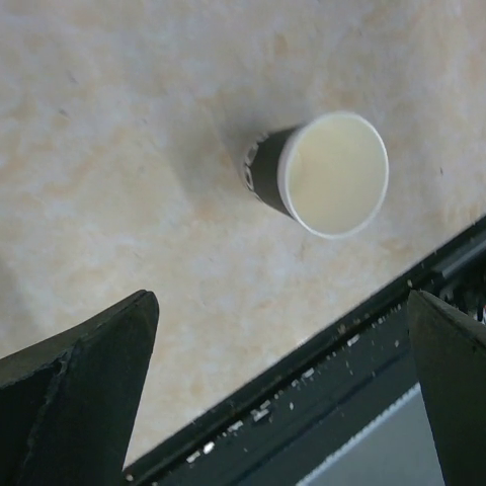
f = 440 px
To line the gripper up with the cup near column 331, row 187, it needs to move 41 mm right.
To be level with the cup near column 331, row 187, the gripper must still advance 184 mm.
